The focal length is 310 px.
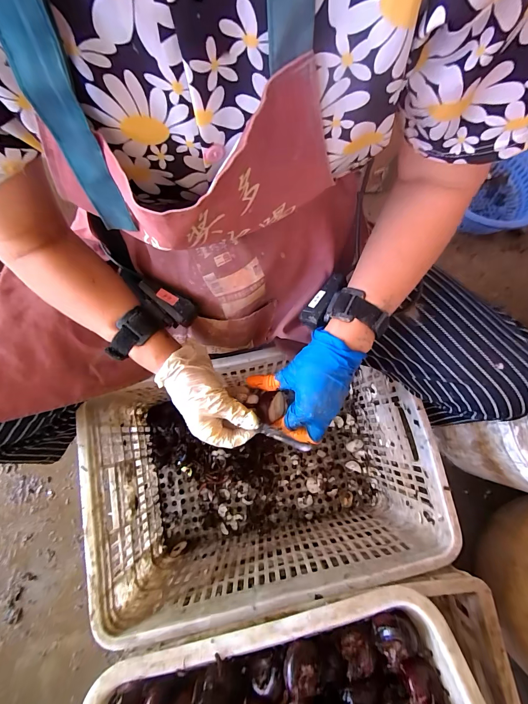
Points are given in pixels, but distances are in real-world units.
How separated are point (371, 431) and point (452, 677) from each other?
1.390 ft

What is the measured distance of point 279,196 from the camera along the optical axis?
0.263 metres

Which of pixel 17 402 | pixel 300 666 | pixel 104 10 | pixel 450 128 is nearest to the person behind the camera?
pixel 104 10

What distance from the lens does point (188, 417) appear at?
13.94 inches

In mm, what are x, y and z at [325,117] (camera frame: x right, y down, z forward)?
(40, -152, 205)

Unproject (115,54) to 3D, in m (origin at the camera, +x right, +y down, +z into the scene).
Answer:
(-0.080, -0.161, 0.169)

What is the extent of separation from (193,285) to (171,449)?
0.487 meters

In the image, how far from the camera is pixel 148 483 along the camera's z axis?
676mm

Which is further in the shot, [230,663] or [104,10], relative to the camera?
[230,663]

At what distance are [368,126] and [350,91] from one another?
3.0 centimetres

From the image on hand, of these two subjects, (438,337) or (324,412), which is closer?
(324,412)

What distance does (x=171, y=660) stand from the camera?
1.020ft

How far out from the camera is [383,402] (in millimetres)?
602

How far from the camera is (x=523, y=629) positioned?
1.740ft

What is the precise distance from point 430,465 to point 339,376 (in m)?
0.267

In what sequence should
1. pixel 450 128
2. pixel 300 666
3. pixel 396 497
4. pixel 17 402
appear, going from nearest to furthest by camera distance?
pixel 450 128, pixel 300 666, pixel 17 402, pixel 396 497

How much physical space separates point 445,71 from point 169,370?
0.316 m

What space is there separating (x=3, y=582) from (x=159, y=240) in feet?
2.834

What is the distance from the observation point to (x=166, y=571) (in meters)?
0.588

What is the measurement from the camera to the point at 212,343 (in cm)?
42.3

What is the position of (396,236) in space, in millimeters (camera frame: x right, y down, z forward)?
(131, -115, 312)

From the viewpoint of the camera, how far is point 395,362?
41.0cm

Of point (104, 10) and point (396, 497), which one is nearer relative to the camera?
point (104, 10)
